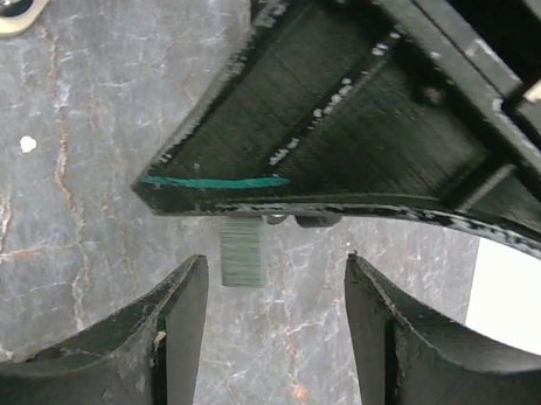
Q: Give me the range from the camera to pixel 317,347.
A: About 397 millimeters from the camera.
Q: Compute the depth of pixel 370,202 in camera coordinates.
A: That's 111 millimeters.
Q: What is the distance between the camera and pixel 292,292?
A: It's about 362 millimeters away.
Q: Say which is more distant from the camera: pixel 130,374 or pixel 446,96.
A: Pixel 446,96 is farther.
